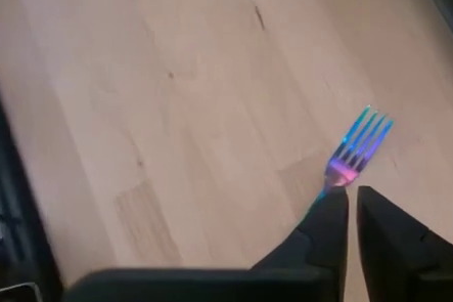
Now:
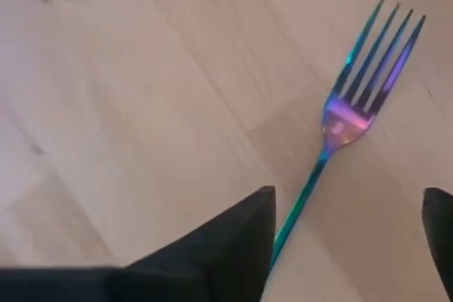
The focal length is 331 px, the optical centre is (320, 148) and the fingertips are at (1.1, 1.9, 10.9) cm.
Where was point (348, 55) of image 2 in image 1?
[344, 136]
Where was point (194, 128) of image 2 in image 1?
[244, 164]
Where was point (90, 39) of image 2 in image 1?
[191, 102]
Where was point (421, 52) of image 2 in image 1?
[390, 139]
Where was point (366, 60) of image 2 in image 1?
[356, 140]
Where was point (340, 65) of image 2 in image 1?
[340, 140]
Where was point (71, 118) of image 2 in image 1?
[167, 147]
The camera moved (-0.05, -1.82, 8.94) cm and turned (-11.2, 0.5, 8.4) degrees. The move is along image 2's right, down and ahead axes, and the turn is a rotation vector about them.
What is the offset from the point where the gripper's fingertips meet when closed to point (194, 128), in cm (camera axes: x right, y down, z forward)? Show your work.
In image 1: (244, 164)
Lens distortion: small
Without the rotation = (244, 164) rotated by (11.2, -0.5, -8.4) degrees = (239, 110)
Disparity in x = 239 - 194 = 45 px
Pixels from centre = 239 - 320 = -81 px
Depth = (focal length · move right - pixels from centre · move ahead) / disparity = (331 · (-0.05) - (-81) · 8.94) / 45 = (-16.55 - (-724.14)) / 45 = 707.59 / 45 = 15.7 cm
Right of the camera = (x - centre x) · depth / focal length = (194 - 320) · 15.7 / 331 = -6.0 cm
Down from the camera = (y - centre y) · depth / focal length = (128 - 148) · 15.7 / 331 = -0.9 cm
From the fingertips = (right, down, depth) - fingertips = (-6.0, -0.9, 15.7) - (1.1, 1.9, 10.9) = (-7.1, -2.8, 4.8) cm
Between the fingers? no
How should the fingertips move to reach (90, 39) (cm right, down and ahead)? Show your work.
In image 1: (191, 102)
Lens distortion: small
Without the rotation = (191, 102) rotated by (11.2, -0.5, -8.4) degrees = (172, 54)
Disparity in x = 172 - 90 = 82 px
Pixels from centre = 172 - 320 = -148 px
Depth = (focal length · move right - pixels from centre · move ahead) / disparity = (331 · (-0.05) - (-148) · 8.94) / 82 = (-16.55 - (-1323.12)) / 82 = 1306.57 / 82 = 15.9 cm
Right of the camera ≈ -11.2 cm
Down from the camera ≈ -5.3 cm
From the fingertips = (right, down, depth) - fingertips = (-11.2, -5.3, 15.9) - (1.1, 1.9, 10.9) = (-12.3, -7.2, 5.0) cm
Between the fingers? no
